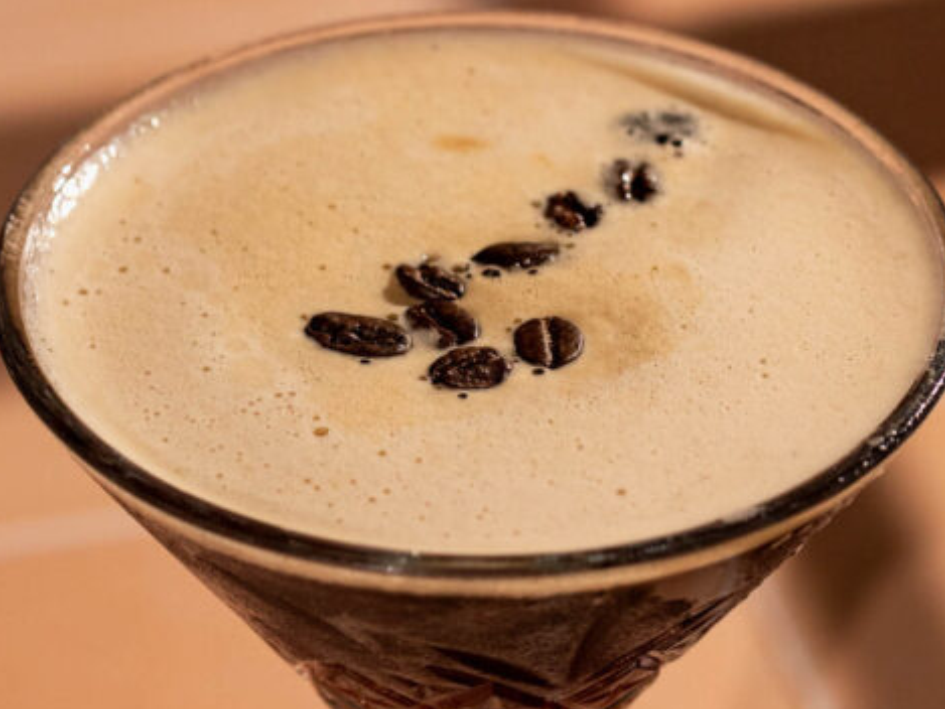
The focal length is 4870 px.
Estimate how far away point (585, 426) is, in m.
0.500
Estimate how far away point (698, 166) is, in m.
0.534
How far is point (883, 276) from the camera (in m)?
0.520
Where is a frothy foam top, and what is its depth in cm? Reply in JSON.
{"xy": [454, 174], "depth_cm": 53.2}
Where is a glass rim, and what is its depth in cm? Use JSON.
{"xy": [464, 560], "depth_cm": 47.6}
